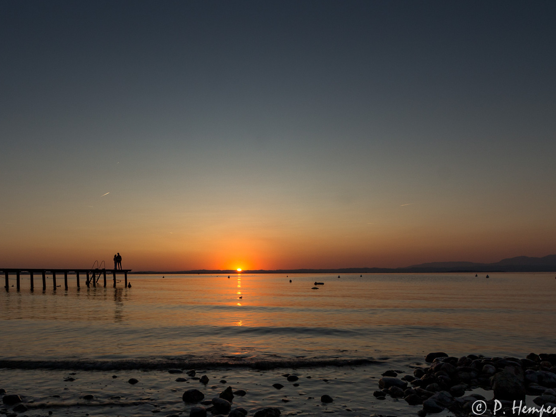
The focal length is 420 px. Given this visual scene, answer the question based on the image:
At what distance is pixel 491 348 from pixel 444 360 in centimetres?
635

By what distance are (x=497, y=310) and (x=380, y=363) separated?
1101 inches

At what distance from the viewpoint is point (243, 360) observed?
16.5 meters

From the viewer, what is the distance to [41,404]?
33.4ft

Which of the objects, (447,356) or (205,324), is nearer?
(447,356)

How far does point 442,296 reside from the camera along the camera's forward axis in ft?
200

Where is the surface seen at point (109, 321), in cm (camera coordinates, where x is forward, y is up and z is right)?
(2926, -808, -1202)

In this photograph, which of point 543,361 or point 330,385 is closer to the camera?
point 330,385

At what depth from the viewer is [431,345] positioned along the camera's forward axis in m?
20.9

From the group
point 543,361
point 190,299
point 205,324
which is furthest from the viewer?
point 190,299

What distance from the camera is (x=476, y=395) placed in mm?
11712

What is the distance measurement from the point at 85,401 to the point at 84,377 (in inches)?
115

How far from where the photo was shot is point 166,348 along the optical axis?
19267 millimetres

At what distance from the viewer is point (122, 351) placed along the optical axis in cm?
1798

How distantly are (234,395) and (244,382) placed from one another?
1572 mm

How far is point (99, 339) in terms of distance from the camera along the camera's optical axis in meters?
21.2

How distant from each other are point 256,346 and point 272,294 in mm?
55042

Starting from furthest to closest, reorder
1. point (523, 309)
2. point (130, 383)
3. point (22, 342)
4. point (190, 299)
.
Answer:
point (190, 299)
point (523, 309)
point (22, 342)
point (130, 383)

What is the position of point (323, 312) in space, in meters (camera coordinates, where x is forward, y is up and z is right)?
(38.54, -9.41, 4.00)

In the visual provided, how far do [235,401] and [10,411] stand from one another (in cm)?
543

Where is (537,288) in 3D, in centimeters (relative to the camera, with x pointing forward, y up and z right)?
(8087, -1460, 4655)

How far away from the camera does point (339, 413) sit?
10.2 metres

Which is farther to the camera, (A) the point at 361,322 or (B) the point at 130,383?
(A) the point at 361,322
